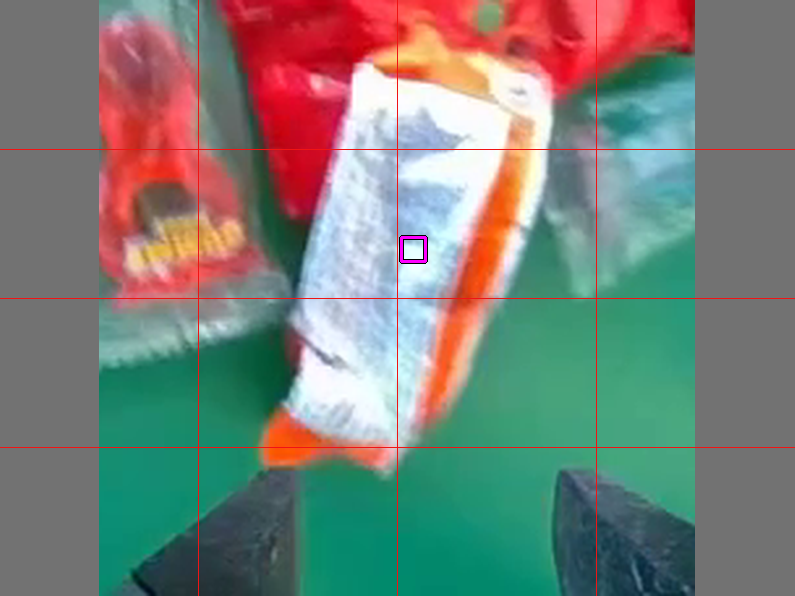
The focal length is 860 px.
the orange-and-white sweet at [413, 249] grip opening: 3.5 centimetres
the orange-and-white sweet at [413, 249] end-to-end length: 7.6 centimetres
